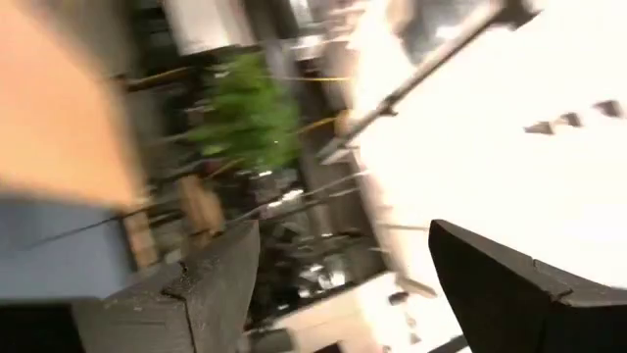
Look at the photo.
- Point (x=434, y=25) is how far from the camera, in cm?
- 223cm
- farther from camera: point (x=348, y=90) or point (x=437, y=14)?
- point (x=348, y=90)
- In the actual world, point (x=439, y=187) is how far from point (x=517, y=123), in cm?
- 83cm
- Distance of point (x=439, y=187) from the lens, in cm?
- 266cm
